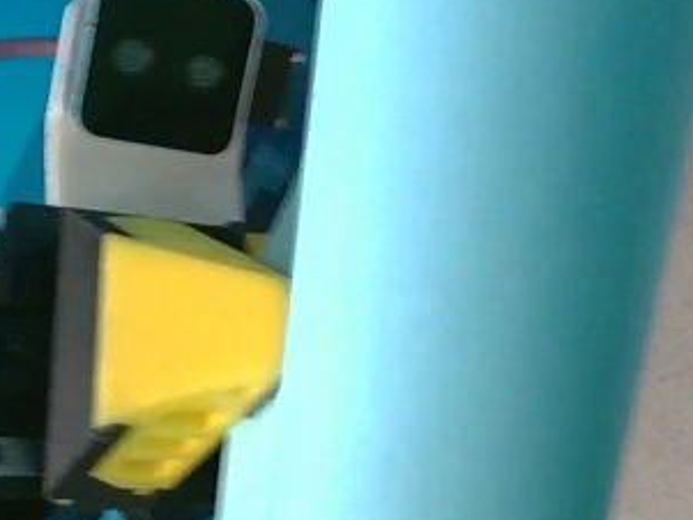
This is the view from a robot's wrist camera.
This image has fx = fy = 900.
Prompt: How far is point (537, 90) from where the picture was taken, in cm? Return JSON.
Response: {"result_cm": 5.0}

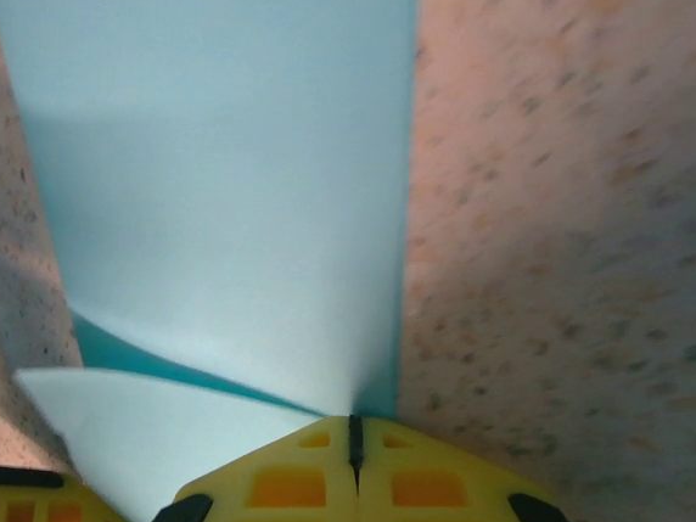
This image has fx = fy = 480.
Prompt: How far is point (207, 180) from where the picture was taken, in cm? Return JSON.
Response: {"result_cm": 9.6}

